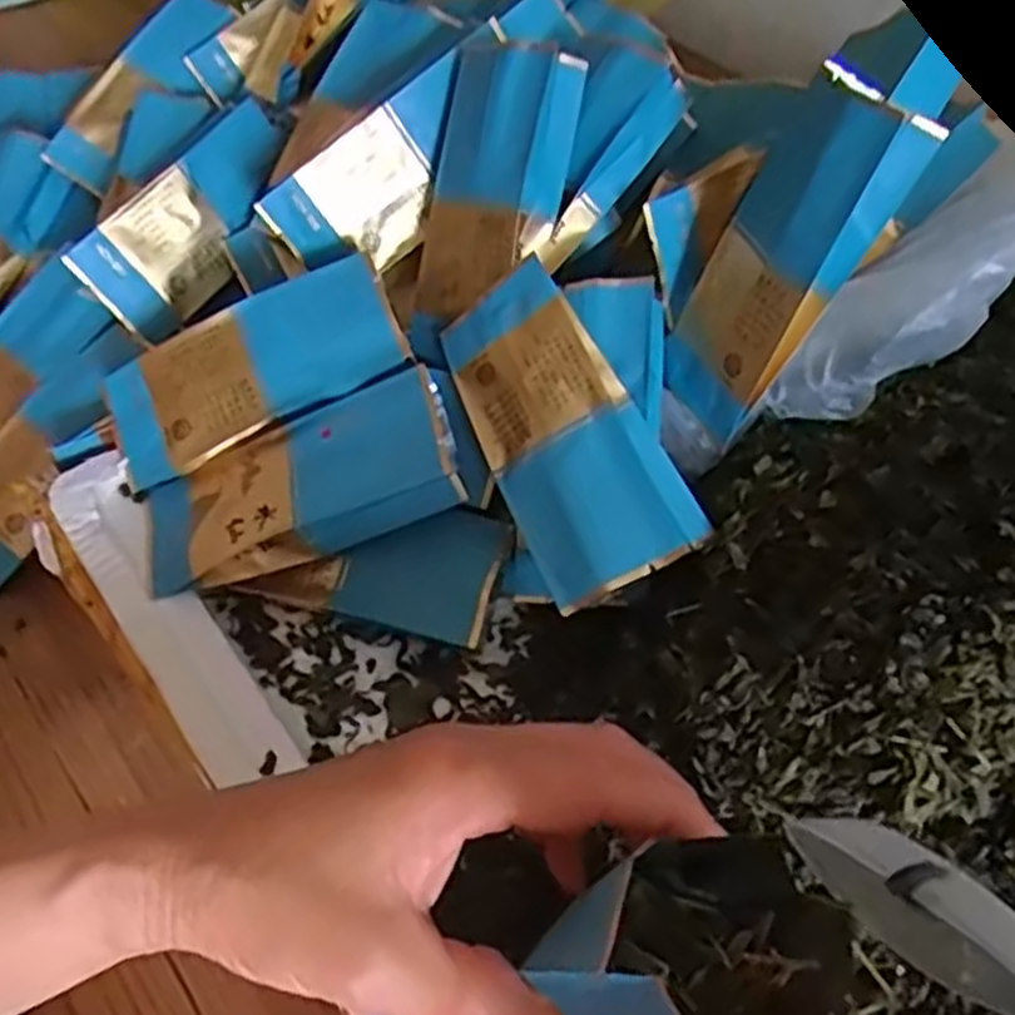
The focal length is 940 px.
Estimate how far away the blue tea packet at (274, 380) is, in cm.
38.5
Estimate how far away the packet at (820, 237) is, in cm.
34.0
